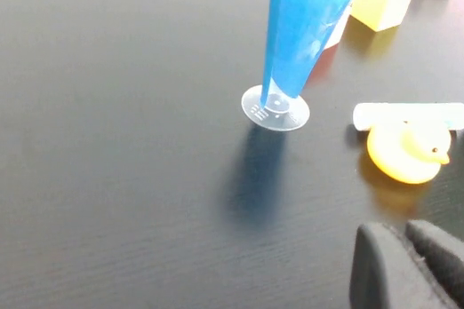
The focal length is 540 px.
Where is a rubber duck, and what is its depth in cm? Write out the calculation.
Pixel: (408, 150)
Edge pixels: (407, 183), (410, 123)
Apparent size = sqrt((410 - 407)^2 + (183 - 123)^2) = 60 px
Actual size ≈ 4.0 cm
Depth = focal length * actual size / apparent size = 540 * 4.0 / 60 = 36.0 cm
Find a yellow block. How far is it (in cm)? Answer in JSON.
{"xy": [380, 3], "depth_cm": 49.7}
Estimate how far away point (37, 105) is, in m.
0.376
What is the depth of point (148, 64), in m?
0.430
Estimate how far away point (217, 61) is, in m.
0.446
